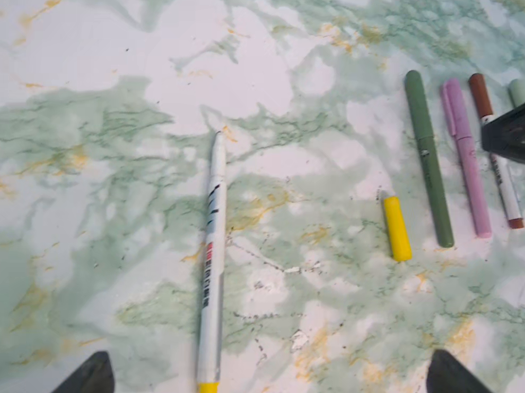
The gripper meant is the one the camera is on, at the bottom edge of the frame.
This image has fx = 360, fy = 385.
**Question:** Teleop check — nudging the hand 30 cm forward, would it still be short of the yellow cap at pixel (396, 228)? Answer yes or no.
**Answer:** No.

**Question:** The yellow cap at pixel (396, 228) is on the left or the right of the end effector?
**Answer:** Right.

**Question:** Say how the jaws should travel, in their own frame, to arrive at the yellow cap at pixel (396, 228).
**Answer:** 9.0 cm right, 5.9 cm down and 13.9 cm forward.

